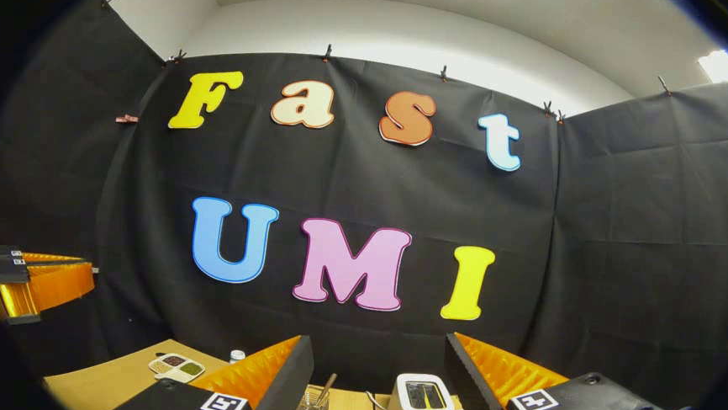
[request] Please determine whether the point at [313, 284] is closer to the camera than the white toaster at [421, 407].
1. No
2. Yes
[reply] 1.
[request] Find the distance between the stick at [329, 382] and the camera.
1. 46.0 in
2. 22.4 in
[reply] 2.
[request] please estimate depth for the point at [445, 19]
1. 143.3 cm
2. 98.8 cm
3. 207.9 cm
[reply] 1.
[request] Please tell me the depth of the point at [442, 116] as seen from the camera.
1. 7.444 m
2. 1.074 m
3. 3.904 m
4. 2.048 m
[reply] 2.
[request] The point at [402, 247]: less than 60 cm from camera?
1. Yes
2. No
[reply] 2.
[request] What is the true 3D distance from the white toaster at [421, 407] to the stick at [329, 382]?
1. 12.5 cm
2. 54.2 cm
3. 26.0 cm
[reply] 3.
